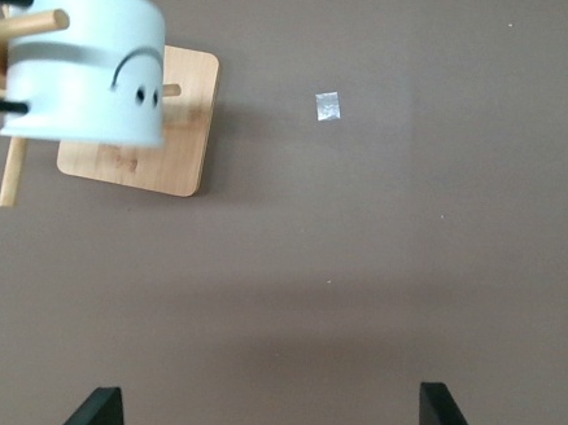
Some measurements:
From the jaws, how far left or right is the cup (millimetres)? Just the number. Use signs: + is left. 113
Looking at the wrist camera feed, what's the up/down separation between the cup and the gripper's pointing line (millimetres)? Just the number. Positive means up. 120
How far ahead, along the approach direction, is the cup from the gripper fingers (millimetres)? Just the number. 124
